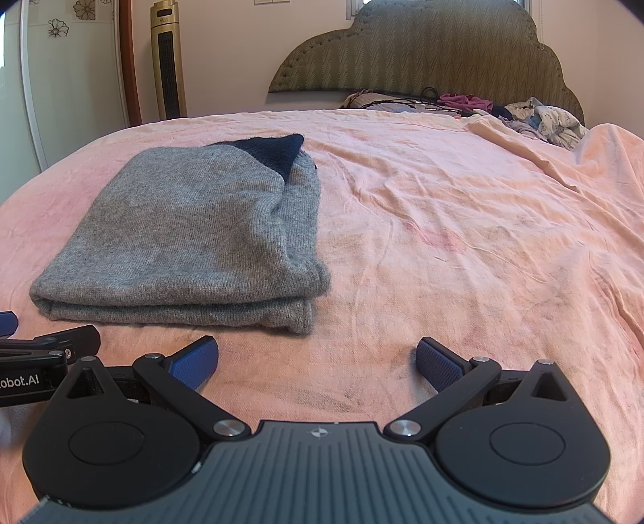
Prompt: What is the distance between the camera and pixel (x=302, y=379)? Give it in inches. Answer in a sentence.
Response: Pixel (x=302, y=379) appears at a camera distance of 5in.

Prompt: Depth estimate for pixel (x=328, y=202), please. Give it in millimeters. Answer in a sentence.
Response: The distance between the lens and pixel (x=328, y=202) is 255mm.

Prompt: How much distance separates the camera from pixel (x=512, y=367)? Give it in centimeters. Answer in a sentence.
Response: From the viewpoint of this photo, pixel (x=512, y=367) is 13cm away.

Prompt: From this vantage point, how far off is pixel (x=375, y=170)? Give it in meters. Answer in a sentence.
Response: The depth of pixel (x=375, y=170) is 0.33m.

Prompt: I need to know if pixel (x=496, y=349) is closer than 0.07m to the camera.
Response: No.

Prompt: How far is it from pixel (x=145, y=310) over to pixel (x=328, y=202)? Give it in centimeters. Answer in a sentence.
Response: The distance separating pixel (x=145, y=310) and pixel (x=328, y=202) is roughly 17cm.

